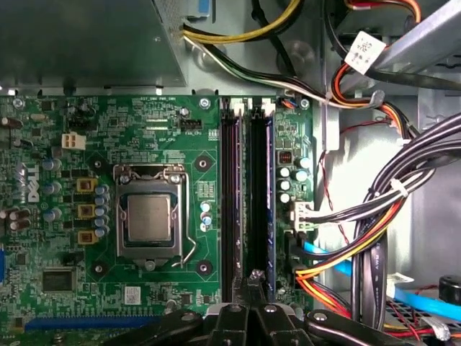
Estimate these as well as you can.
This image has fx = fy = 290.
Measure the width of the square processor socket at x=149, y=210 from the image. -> 3.0 cm
